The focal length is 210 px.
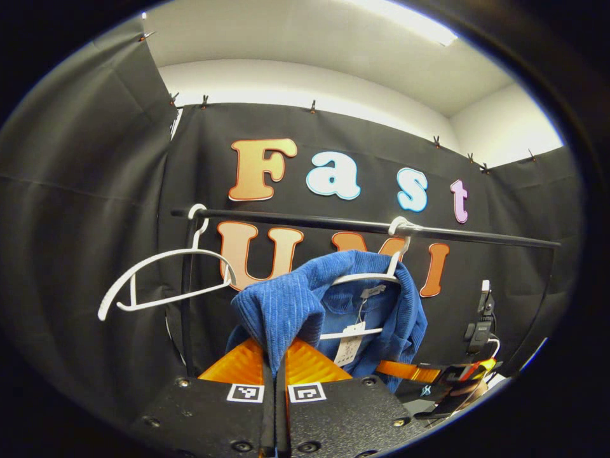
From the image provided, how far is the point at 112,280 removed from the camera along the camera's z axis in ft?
1.280

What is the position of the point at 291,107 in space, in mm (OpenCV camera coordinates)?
(-40, -671, 828)

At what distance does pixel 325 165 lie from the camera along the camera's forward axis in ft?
2.643

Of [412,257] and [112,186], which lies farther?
[412,257]

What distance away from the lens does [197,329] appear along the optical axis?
718 mm

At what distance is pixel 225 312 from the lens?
0.735 meters

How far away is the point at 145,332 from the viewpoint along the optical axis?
1.609 feet

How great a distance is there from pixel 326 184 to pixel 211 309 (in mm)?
762

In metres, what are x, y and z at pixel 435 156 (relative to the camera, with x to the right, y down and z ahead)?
(0.769, -0.468, 0.923)

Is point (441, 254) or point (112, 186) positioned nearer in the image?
point (112, 186)

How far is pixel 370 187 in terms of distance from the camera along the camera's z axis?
0.824 meters

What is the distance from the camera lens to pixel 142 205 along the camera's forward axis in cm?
56.5

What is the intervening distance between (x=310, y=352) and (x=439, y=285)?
1.045 metres

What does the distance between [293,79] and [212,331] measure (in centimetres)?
156.4

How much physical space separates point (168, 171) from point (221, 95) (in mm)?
558

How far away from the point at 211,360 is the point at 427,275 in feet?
3.788

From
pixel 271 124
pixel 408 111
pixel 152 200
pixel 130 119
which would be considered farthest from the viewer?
pixel 408 111

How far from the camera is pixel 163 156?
0.673m

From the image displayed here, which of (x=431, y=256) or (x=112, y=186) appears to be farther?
(x=431, y=256)

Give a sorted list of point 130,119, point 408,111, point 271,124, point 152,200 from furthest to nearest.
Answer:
point 408,111 > point 271,124 > point 152,200 > point 130,119

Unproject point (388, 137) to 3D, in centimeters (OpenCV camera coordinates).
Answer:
(44.6, -52.5, 88.7)

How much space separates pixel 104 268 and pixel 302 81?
53.46 inches

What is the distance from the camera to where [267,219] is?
0.302 metres
